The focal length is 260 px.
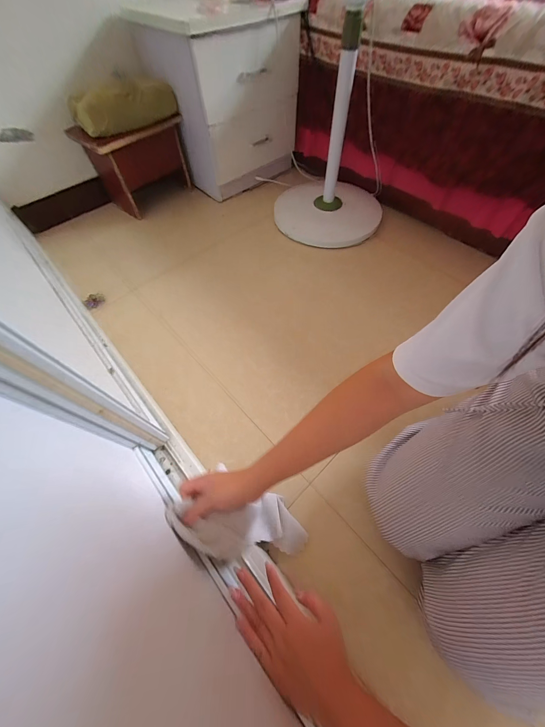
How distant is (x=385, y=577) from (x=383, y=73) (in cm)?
133.2

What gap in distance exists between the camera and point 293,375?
0.694 metres

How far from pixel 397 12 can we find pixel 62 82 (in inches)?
38.86

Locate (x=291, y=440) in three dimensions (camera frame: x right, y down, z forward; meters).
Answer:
(0.027, 0.111, 0.366)

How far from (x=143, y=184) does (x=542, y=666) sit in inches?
62.33

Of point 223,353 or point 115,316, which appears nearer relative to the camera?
point 223,353

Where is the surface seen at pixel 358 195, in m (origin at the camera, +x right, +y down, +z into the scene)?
(0.346, -0.676, 1.031)

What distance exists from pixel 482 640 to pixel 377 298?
2.549ft

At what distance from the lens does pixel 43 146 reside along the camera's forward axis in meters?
0.945

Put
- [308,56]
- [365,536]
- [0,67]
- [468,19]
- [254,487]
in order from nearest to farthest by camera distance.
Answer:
1. [254,487]
2. [365,536]
3. [468,19]
4. [0,67]
5. [308,56]

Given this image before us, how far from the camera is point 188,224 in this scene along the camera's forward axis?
3.332 feet

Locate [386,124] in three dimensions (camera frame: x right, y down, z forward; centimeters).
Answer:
(36.4, -76.6, 81.9)

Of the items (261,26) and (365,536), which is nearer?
(365,536)

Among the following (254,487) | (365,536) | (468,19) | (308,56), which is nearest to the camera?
(254,487)

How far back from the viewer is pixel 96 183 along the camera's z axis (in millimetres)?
1108

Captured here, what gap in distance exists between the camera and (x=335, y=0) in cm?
75.3

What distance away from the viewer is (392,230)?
950 mm

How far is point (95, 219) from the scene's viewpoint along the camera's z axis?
1047 millimetres

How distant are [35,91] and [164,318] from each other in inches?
32.11

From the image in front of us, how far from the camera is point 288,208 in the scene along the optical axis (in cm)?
101.2

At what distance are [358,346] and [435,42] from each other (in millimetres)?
807

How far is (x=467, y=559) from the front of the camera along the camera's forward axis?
39.3 cm

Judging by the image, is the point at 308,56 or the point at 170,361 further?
the point at 308,56
